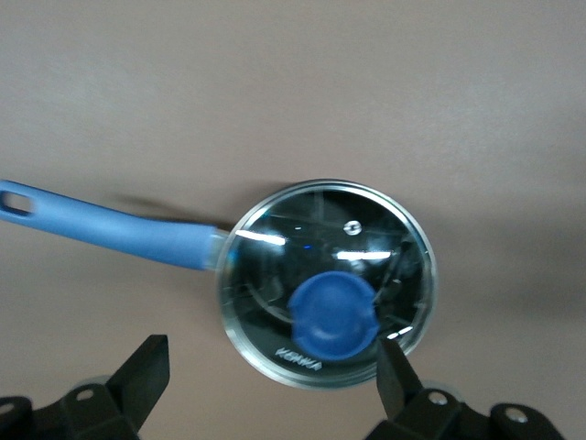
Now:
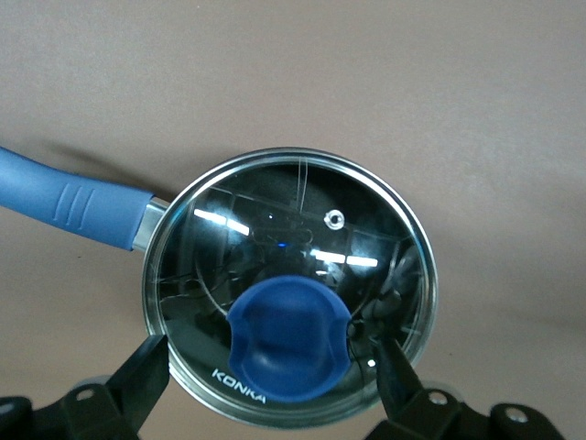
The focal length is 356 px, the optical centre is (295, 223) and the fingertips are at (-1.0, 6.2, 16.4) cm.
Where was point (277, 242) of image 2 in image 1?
[314, 249]
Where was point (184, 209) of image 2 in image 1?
[242, 235]
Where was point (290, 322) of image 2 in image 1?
[334, 303]
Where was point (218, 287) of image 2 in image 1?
[265, 287]
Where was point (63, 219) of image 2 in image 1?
[155, 254]
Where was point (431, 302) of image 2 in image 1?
[433, 280]
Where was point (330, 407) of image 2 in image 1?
[367, 369]
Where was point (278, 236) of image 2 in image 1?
[313, 245]
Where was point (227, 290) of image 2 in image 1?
[278, 288]
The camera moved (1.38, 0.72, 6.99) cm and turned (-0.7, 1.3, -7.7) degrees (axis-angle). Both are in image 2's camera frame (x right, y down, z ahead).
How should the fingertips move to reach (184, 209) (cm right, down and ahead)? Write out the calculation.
Same point in image 1: (242, 235)
Lens distortion: small
With the camera's turn undone = (242, 235) rotated by (0.7, -1.3, 7.7) degrees = (233, 223)
Disparity in x = 233 - 184 = 49 px
Pixels from centre = 233 - 295 = -62 px
Depth = (focal length × move right - pixels from centre × move ahead) / disparity = (356 × 1.38 - (-62) × 6.99) / 49 = (491.28 - (-433.38)) / 49 = 924.66 / 49 = 18.9 cm
Right of the camera = (x - centre x) × depth / focal length = (184 - 295) × 18.9 / 356 = -5.9 cm
Down from the camera = (y - centre y) × depth / focal length = (209 - 223) × 18.9 / 356 = -0.7 cm
Offset = (right, down, depth) - fingertips = (-5.9, -0.7, 18.9) - (-1.0, 6.2, 16.4) = (-4.9, -6.9, 2.5) cm
Is that point where the fingertips would close? no
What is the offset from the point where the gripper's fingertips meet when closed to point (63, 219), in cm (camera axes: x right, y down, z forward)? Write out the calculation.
Same point in image 1: (155, 254)
Lens distortion: small
With the camera's turn undone = (155, 254) rotated by (0.7, -1.3, 7.7) degrees = (143, 230)
Disparity in x = 143 - 63 = 80 px
Pixels from centre = 143 - 295 = -152 px
Depth = (focal length × move right - pixels from centre × move ahead) / disparity = (356 × 1.38 - (-152) × 6.99) / 80 = (491.28 - (-1062.48)) / 80 = 1553.76 / 80 = 19.4 cm
Right of the camera ≈ -12.8 cm
Down from the camera ≈ -0.2 cm
Offset = (right, down, depth) - fingertips = (-12.8, -0.2, 19.4) - (-1.0, 6.2, 16.4) = (-11.8, -6.4, 3.0) cm
Is that point where the fingertips would close? no
